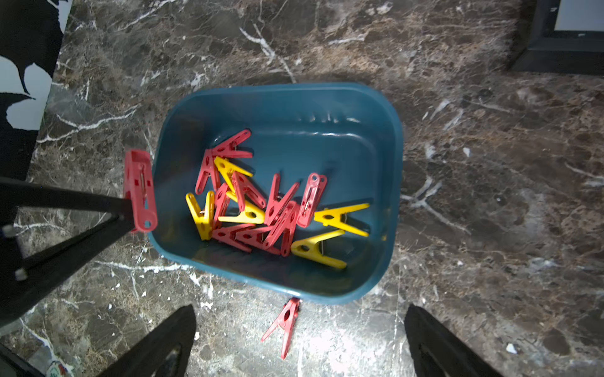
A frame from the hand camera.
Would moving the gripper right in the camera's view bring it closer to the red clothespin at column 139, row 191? no
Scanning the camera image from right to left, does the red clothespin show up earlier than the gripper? no
